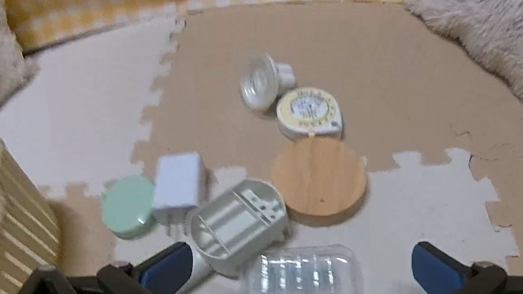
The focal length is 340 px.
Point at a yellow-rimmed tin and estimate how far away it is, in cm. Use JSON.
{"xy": [309, 111], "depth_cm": 27.7}
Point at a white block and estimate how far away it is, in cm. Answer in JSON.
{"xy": [178, 184], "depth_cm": 22.6}
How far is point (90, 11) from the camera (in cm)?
39.3
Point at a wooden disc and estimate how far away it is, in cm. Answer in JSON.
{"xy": [320, 184], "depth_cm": 23.2}
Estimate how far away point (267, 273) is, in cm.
21.1
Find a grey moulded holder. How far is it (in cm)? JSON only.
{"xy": [238, 220], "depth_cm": 21.4}
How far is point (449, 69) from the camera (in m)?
0.34
